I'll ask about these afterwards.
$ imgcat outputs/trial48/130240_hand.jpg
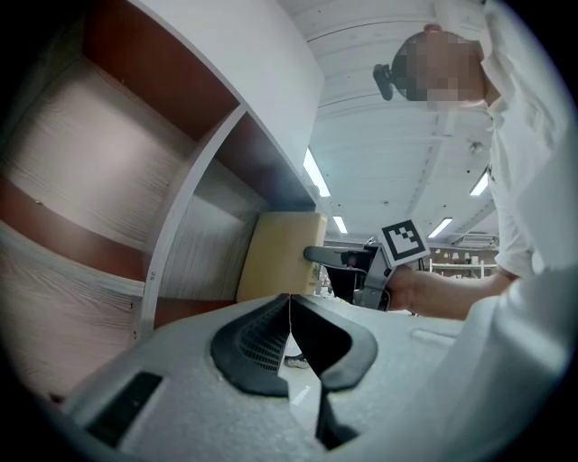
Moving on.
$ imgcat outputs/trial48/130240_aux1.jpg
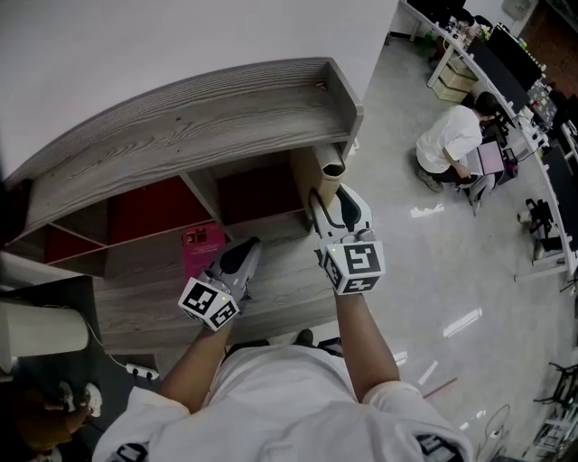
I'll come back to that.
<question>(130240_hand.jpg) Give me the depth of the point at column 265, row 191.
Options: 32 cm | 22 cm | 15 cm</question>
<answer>32 cm</answer>
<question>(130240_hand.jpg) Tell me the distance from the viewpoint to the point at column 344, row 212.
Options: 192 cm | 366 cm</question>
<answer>366 cm</answer>
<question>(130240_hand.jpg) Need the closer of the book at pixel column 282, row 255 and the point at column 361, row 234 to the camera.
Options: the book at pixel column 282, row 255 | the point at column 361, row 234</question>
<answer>the book at pixel column 282, row 255</answer>
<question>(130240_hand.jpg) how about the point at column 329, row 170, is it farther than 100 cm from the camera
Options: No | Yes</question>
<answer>Yes</answer>
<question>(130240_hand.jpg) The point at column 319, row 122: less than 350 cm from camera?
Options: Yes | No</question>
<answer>Yes</answer>
